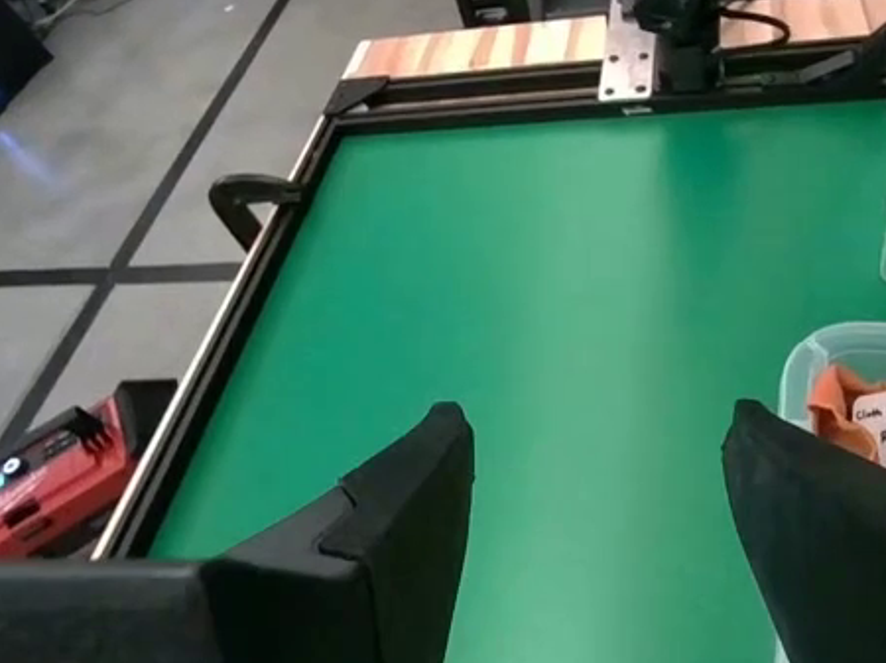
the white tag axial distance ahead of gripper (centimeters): 13.8
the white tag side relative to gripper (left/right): right
